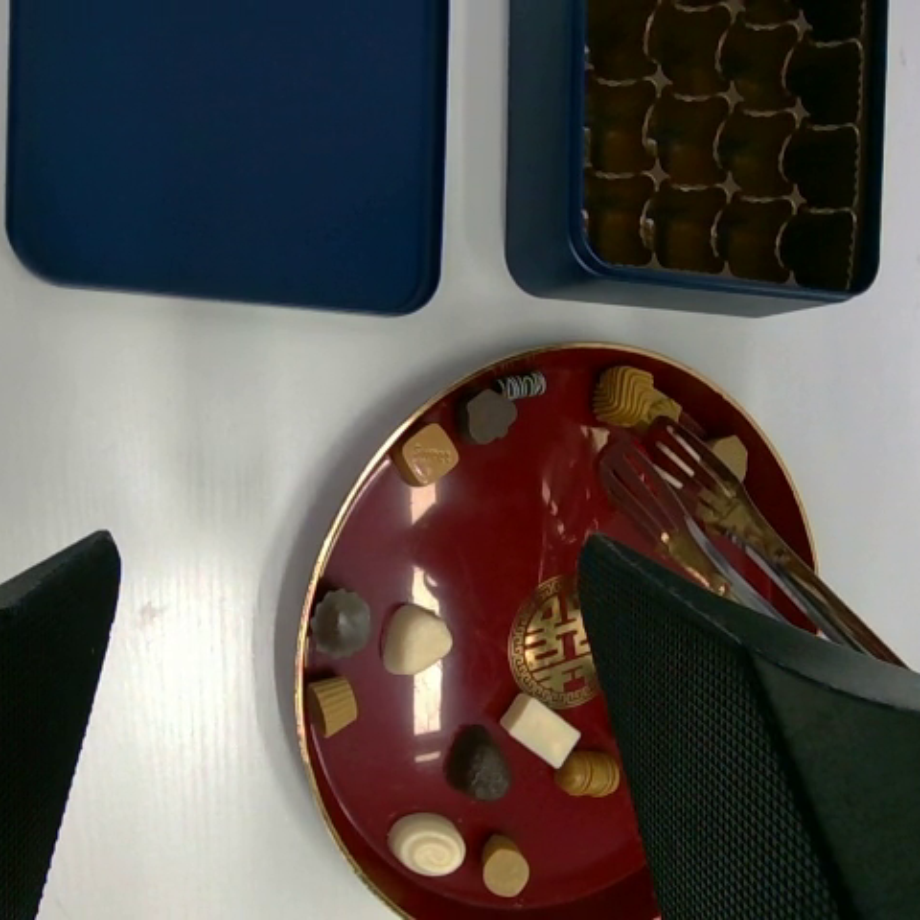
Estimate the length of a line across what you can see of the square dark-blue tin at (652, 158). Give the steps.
True size ~ 19.2 cm
Edges: (508, 158), (880, 158)
Size in the image = 880 - 508 = 372 px
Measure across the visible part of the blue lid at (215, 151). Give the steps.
True size ~ 19.1 cm
Edges: (7, 146), (440, 157)
Size in the image = sqrt((440 - 7)**2 + (157 - 146)**2) = 433 px
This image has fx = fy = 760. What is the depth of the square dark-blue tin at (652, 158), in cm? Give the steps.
Distance = focal length * true size / size in the image = 760 * 19.2 / 372 = 39.2 cm
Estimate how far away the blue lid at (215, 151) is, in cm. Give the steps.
Distance = focal length * true size / size in the image = 760 * 19.1 / 433 = 33.5 cm
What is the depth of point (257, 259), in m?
0.335
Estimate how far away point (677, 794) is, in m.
0.106
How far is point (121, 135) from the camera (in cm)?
31.5
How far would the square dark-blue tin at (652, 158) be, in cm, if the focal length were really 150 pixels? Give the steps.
Distance = focal length * true size / size in the image = 150 * 19.2 / 372 = 7.7 cm
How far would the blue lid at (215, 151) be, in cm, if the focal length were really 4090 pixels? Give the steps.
Distance = focal length * true size / size in the image = 4090 * 19.1 / 433 = 180.4 cm
